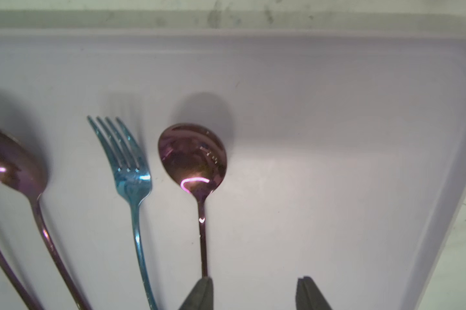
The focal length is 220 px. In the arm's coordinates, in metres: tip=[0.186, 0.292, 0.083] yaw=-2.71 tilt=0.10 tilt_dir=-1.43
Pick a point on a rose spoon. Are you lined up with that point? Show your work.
Rose spoon: pixel (192, 156)
Where the gripper would land: (257, 205)
Gap right in the picture ≈ -0.039 m
Gap up in the picture ≈ 0.039 m
Picture right, in the arm's axes = (cos(yaw), sin(yaw)) = (cos(-2.71), sin(-2.71)) = (-0.908, -0.418)
Picture up, in the arm's axes = (-sin(yaw), cos(yaw)) = (0.418, -0.908)
Move = gap right × picture right + gap up × picture up = -0.039 × (-0.908, -0.418) + 0.039 × (0.418, -0.908) = (0.052, -0.019) m
New position = tip + move = (0.186, 0.292) + (0.052, -0.019) = (0.238, 0.273) m
Length of the move = √(0.052² + (-0.019)²) = 0.055 m
Lined up (within 0.02 m)? 0.055 ≥ 0.02, so no
